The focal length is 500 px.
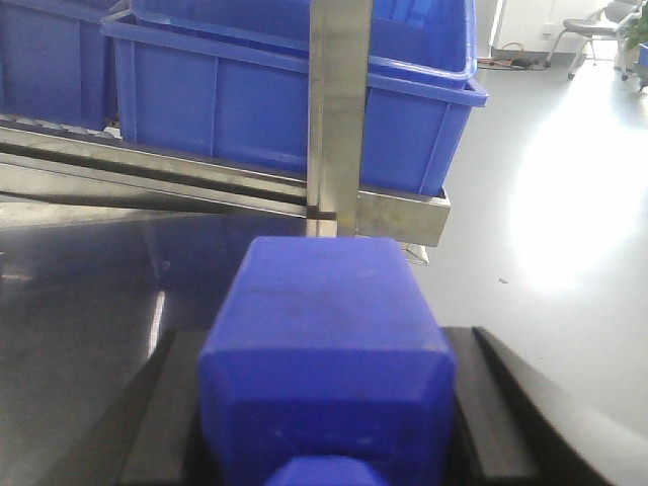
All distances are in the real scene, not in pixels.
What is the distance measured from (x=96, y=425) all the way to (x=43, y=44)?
69.8cm

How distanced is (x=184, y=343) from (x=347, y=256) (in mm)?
40

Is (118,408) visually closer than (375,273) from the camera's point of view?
Yes

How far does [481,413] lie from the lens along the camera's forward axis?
0.274 ft

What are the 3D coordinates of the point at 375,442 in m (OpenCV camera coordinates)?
(0.008, 0.033, 0.078)

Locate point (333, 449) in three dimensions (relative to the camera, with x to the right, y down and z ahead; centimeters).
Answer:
(0.1, 3.4, 7.8)

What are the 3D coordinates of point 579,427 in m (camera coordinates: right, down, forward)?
(0.037, 0.029, 0.074)

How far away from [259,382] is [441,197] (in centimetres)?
62.5

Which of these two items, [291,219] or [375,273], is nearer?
[375,273]

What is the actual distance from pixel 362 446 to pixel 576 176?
8.523 ft

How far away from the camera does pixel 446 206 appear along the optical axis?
0.658 metres

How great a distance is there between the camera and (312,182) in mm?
600

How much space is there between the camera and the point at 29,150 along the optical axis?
63.5cm

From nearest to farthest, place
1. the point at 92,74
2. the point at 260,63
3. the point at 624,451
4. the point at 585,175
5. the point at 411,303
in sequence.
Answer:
1. the point at 624,451
2. the point at 411,303
3. the point at 260,63
4. the point at 92,74
5. the point at 585,175

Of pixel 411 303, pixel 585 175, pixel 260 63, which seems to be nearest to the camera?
pixel 411 303

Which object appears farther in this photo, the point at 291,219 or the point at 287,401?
the point at 291,219

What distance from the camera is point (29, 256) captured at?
0.525m

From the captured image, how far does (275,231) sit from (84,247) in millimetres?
206

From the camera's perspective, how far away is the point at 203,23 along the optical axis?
23.46 inches

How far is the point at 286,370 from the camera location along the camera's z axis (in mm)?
77

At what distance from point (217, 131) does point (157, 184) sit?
0.100 metres

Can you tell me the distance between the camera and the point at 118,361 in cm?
40.5

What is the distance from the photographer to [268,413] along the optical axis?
76 mm
